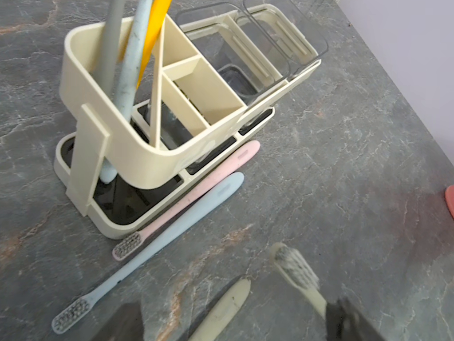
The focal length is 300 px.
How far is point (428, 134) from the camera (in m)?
0.594
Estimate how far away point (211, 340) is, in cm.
21.2
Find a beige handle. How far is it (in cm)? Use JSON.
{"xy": [228, 306], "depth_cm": 22.5}
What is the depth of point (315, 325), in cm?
26.1
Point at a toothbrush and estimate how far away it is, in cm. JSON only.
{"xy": [80, 307], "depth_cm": 17.8}
